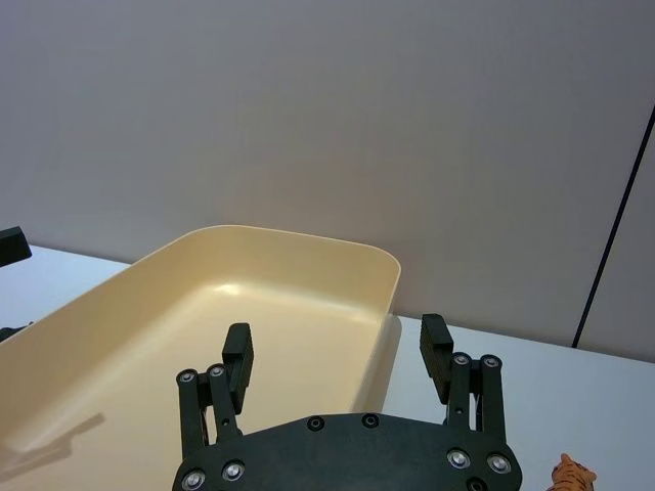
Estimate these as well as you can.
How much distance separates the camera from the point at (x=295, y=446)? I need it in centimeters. 10.9
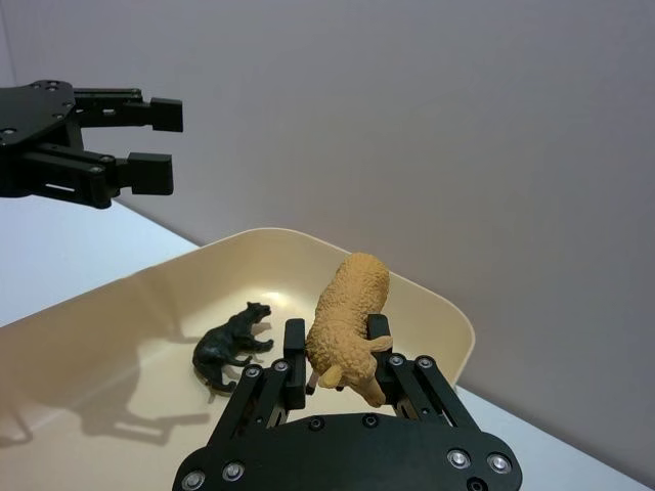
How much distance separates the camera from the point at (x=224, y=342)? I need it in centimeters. 34.5
